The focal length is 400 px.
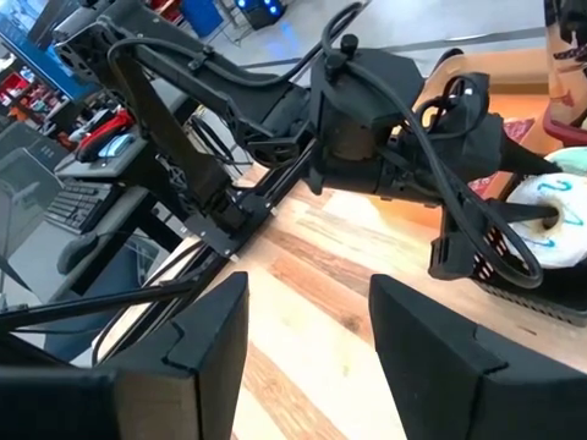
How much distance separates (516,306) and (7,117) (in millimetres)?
4695

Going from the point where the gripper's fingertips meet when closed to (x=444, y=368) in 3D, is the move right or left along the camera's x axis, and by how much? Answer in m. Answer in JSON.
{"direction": "right", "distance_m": 0.020}

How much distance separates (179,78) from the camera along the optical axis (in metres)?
0.38

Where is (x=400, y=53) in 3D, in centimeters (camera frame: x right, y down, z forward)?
(73.4, -114.9, 276.7)

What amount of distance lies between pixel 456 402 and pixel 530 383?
18 mm

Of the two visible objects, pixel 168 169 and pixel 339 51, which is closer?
pixel 339 51

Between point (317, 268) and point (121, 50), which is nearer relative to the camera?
point (121, 50)

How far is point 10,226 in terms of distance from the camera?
1595 mm

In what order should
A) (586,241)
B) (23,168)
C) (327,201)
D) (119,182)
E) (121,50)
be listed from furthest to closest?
(23,168), (119,182), (327,201), (121,50), (586,241)

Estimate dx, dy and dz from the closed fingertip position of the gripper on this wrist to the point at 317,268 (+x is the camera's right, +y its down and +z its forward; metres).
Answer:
(0.028, 0.049, 0.456)

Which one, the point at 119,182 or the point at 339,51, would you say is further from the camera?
the point at 119,182

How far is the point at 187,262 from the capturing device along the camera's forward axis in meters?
0.73

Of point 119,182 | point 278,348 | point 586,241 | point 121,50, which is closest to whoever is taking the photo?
point 586,241

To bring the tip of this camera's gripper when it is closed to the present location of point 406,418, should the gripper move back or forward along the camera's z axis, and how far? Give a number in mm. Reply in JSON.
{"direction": "back", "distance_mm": 25}

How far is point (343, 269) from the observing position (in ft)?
1.76

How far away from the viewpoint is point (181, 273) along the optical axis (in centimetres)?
72.0

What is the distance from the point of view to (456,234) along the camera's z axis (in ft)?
1.07

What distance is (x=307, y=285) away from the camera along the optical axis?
0.56m

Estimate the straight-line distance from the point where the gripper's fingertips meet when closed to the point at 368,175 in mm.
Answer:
245

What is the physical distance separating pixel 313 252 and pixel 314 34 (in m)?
3.88

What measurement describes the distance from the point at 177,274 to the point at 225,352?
0.68 metres

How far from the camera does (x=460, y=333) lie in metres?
0.07

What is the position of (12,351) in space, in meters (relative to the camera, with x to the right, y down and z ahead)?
(-0.397, 0.186, 0.536)

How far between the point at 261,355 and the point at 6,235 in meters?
1.57

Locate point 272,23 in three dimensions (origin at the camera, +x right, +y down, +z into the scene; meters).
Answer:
(-0.285, -2.575, 5.193)

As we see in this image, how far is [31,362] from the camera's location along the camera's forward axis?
55.5 cm

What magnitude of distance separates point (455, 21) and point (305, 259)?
2645 mm
